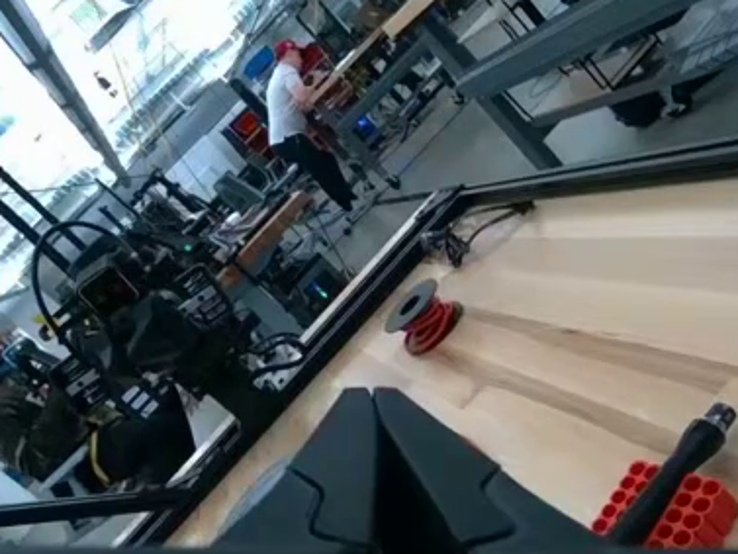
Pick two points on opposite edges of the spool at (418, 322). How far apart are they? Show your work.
Actual size ≈ 5.5 cm
Edges: (403, 338), (442, 299)
Size in the image = √((442 - 403)² + (338 - 299)²) = 55 px
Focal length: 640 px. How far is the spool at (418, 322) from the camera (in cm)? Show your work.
Depth = focal length × actual size / size in the image = 640 × 5.5 / 55 = 64.0 cm
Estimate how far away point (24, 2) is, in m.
3.199
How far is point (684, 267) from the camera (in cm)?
38.9
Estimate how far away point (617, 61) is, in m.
1.797
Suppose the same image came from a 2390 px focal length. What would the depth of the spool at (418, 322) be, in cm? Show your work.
Depth = focal length × actual size / size in the image = 2390 × 5.5 / 55 = 239.0 cm
